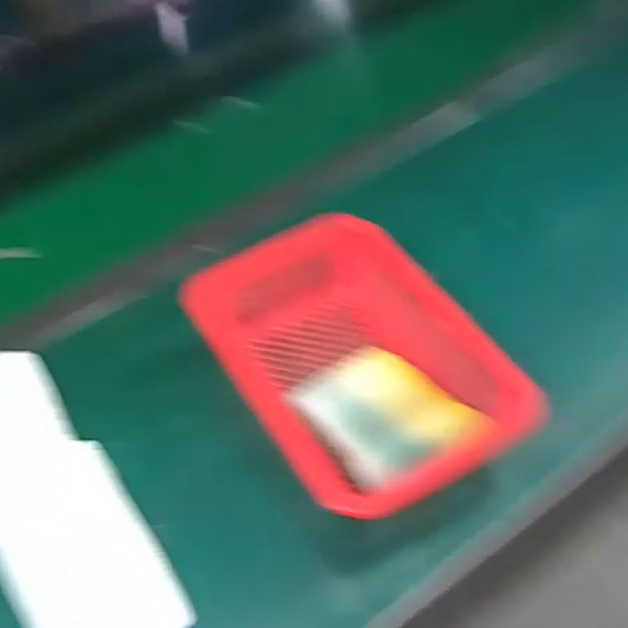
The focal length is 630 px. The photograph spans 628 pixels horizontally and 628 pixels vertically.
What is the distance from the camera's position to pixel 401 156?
2.329 ft

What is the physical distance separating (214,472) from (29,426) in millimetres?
145

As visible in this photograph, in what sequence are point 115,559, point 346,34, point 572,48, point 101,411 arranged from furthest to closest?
point 346,34 > point 572,48 > point 101,411 > point 115,559

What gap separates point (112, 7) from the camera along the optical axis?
4.355 ft

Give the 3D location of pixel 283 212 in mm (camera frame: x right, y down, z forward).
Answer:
(-29, -91, 605)

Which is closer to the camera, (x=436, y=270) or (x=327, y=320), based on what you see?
(x=327, y=320)

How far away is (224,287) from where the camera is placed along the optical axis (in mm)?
494

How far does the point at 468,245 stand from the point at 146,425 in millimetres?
682

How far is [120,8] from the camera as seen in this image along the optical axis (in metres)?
1.327

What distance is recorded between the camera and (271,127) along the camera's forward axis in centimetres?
133.2

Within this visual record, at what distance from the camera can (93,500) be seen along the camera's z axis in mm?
421

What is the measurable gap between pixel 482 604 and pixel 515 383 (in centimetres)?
85.1

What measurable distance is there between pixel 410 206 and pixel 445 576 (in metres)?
0.779

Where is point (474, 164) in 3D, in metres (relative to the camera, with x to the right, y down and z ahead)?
(0.239, -0.216, 0.992)

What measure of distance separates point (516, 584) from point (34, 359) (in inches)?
38.80

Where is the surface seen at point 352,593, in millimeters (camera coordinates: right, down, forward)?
(28, 201, 429)

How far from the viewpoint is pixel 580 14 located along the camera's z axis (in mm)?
889

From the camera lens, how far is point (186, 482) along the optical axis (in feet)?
1.523

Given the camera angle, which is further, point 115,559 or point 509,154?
point 509,154

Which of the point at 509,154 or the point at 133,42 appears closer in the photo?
the point at 509,154

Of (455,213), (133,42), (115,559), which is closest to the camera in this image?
(115,559)

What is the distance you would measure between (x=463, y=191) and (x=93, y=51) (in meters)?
0.843

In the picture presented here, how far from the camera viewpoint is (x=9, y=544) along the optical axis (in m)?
0.391
